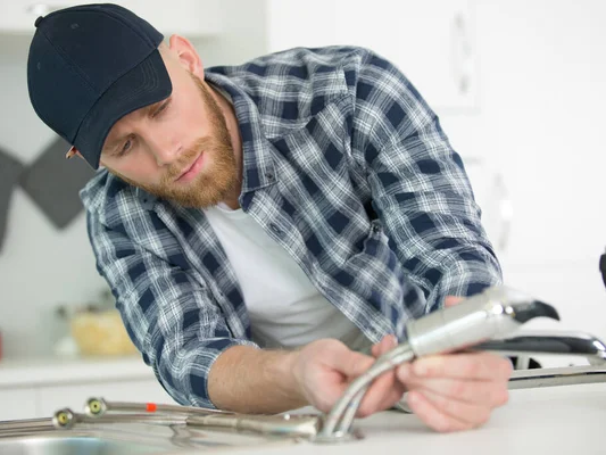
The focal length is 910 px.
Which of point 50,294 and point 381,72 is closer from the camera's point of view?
point 381,72

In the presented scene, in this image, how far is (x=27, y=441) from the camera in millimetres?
930

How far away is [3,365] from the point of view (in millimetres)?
2399

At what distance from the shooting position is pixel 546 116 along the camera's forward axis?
2.82 metres

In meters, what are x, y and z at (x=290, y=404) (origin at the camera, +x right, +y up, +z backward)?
(-0.01, -0.18, -0.93)

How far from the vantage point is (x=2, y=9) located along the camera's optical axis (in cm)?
247

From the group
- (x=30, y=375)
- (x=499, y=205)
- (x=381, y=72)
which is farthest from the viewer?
(x=499, y=205)

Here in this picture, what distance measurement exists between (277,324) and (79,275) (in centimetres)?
155

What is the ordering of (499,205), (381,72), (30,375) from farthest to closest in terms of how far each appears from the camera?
(499,205), (30,375), (381,72)

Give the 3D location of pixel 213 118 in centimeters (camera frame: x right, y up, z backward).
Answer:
(-13, 15, -129)

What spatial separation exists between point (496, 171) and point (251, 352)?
1.84 metres

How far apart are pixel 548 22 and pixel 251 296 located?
1817 millimetres

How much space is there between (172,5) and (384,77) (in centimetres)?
146

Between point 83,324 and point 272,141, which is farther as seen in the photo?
point 83,324

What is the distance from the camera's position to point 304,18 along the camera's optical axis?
2.54 meters

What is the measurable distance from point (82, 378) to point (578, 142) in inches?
65.2

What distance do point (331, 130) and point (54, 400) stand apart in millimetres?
1342

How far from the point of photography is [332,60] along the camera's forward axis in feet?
4.52

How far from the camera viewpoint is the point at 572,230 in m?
2.83

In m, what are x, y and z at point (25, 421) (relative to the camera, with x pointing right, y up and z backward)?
(-0.29, -0.21, -0.97)

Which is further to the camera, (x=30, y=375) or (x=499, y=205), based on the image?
(x=499, y=205)

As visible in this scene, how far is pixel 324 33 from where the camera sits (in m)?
2.56

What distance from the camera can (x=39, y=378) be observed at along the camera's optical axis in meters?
2.29
